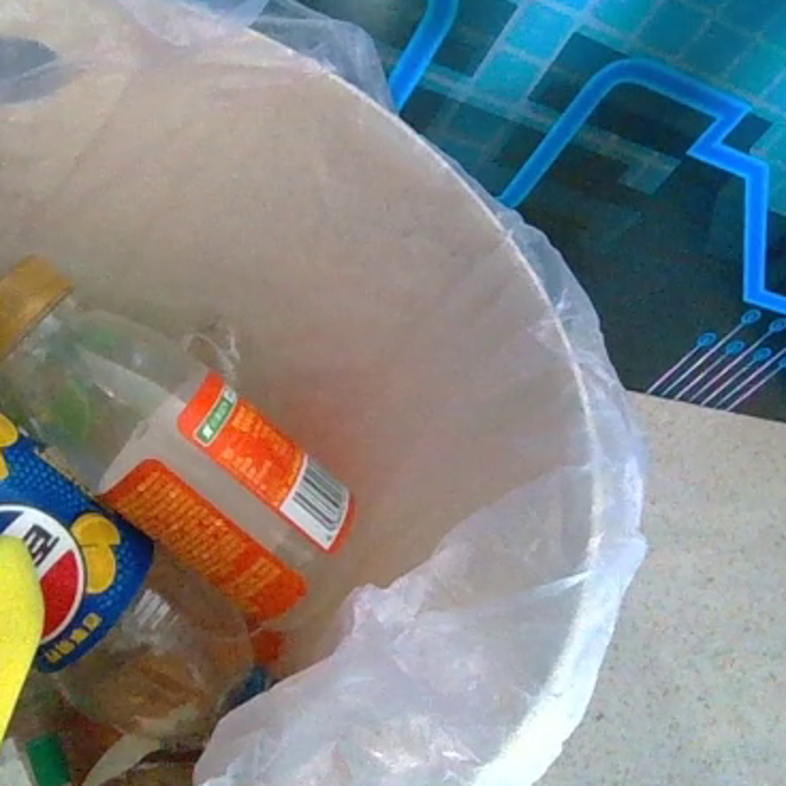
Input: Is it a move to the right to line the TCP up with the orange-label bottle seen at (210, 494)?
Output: No.
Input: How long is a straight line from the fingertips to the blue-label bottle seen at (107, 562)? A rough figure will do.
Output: 23 centimetres.
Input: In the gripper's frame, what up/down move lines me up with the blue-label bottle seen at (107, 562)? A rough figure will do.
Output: 14 centimetres down.
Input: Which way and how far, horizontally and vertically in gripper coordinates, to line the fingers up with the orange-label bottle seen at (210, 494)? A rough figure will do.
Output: 8 centimetres left and 12 centimetres down.
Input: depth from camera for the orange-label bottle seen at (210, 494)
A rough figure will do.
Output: 28 centimetres.
